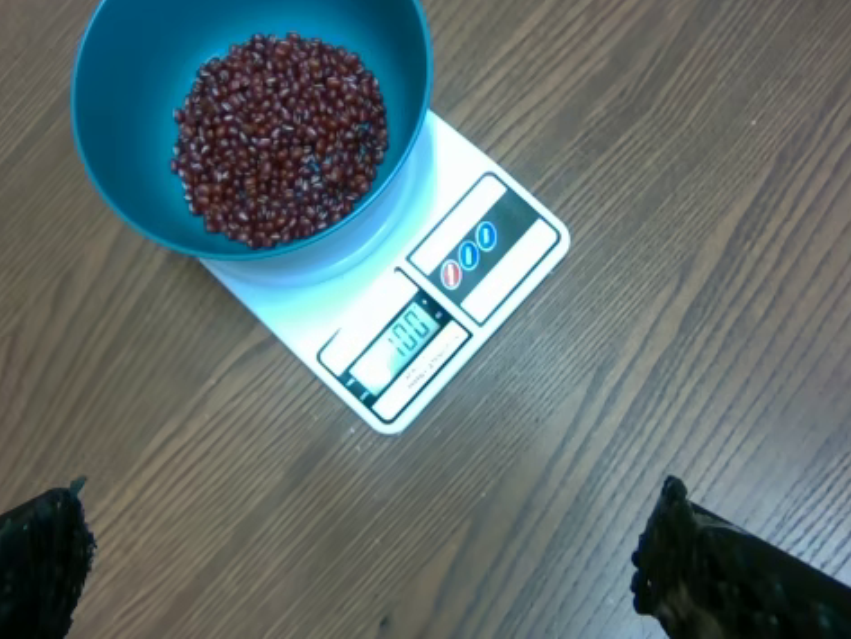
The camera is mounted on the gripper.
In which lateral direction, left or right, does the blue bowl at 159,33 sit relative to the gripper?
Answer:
Left.
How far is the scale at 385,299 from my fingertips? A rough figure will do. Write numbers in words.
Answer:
Nine inches.
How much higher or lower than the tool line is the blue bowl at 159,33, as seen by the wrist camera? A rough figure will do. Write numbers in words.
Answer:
Up: three inches.
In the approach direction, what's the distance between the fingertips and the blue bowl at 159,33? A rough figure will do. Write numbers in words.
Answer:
Ten inches.
